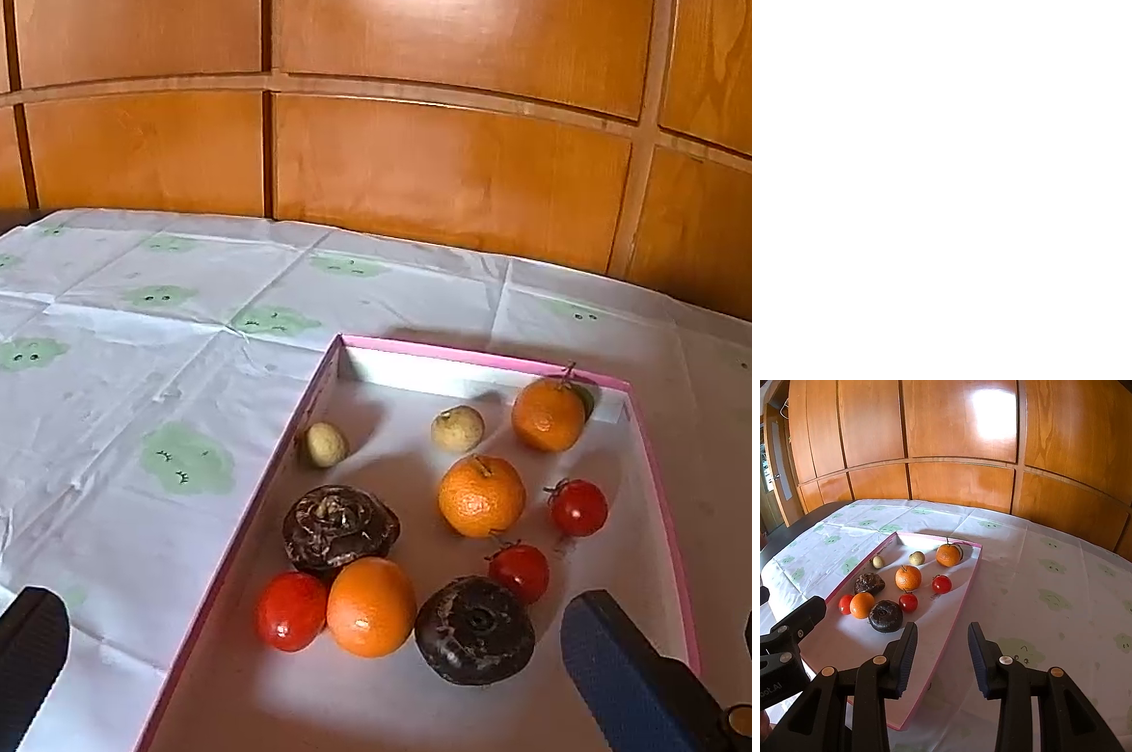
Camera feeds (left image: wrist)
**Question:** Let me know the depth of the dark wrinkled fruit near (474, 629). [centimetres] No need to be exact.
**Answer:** About 20 cm

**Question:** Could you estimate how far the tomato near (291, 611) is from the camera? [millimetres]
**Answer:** About 212 mm

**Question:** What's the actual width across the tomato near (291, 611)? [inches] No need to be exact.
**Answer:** About 1 in

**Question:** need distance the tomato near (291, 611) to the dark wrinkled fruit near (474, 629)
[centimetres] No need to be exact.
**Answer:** About 7 cm

